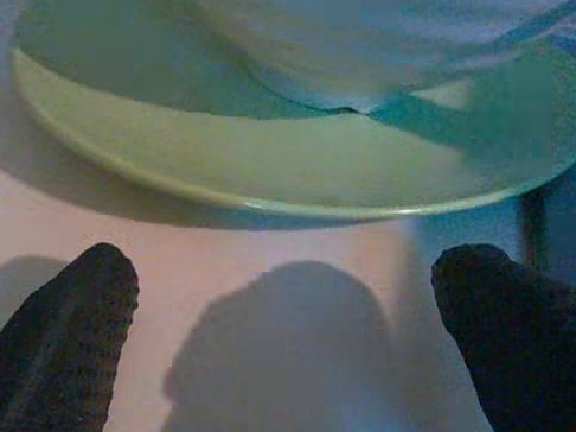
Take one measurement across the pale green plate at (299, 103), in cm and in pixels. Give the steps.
Physical size ≈ 18.0 cm
Edges: (16, 38), (567, 166)
Size in pixels = √((567 - 16)² + (166 - 38)²) = 566 px
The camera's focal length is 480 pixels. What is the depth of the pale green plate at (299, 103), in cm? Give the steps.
Depth = focal length · physical size / size in pixels = 480 · 18.0 / 566 = 15.3 cm
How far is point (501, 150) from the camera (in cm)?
15.4
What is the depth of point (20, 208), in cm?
12.2
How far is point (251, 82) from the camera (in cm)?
16.5
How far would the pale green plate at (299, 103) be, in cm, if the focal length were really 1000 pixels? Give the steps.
Depth = focal length · physical size / size in pixels = 1000 · 18.0 / 566 = 31.8 cm
